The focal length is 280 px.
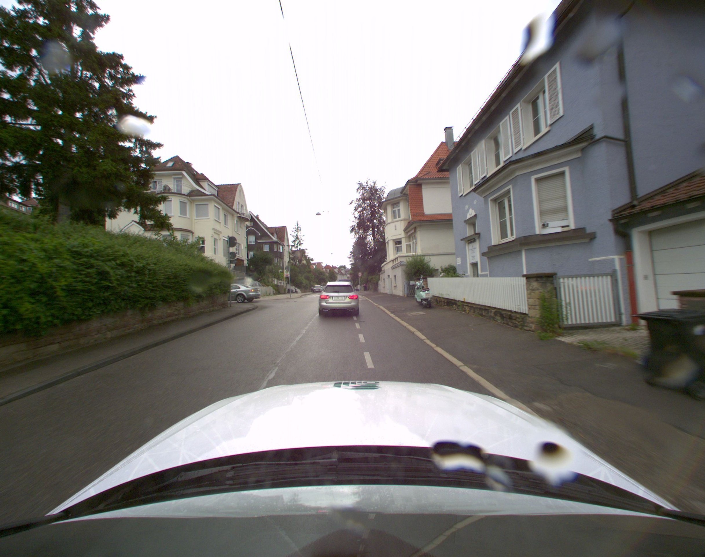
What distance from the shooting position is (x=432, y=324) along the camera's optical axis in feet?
28.0

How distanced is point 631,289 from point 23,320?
1248cm

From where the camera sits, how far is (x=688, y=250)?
18.4 ft

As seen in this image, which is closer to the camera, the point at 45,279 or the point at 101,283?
the point at 45,279

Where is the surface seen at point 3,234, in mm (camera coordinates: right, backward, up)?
(-7503, -6021, 931)

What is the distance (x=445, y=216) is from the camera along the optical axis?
21281 millimetres

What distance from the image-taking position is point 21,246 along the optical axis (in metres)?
5.26

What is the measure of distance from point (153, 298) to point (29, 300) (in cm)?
392

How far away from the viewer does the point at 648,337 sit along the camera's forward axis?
345 centimetres

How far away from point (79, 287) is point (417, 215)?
19.5 metres

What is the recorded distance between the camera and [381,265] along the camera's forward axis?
30.7 metres

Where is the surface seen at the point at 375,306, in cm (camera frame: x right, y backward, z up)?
(129, -1597, -154)

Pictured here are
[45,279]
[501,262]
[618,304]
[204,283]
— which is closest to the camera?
[45,279]

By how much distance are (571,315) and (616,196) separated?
2995 millimetres

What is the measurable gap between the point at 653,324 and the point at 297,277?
59.2m

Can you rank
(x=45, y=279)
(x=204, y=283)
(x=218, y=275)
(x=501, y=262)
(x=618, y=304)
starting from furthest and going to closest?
(x=218, y=275) → (x=204, y=283) → (x=501, y=262) → (x=618, y=304) → (x=45, y=279)

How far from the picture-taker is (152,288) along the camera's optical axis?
880cm

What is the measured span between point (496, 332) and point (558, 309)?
1385mm

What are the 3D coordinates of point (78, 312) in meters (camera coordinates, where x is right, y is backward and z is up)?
(-6.09, -6.25, -0.74)

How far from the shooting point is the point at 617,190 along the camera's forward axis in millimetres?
6555

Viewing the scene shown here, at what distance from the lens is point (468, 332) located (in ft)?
23.4

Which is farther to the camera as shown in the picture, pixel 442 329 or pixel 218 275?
pixel 218 275

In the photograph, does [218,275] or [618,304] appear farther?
[218,275]
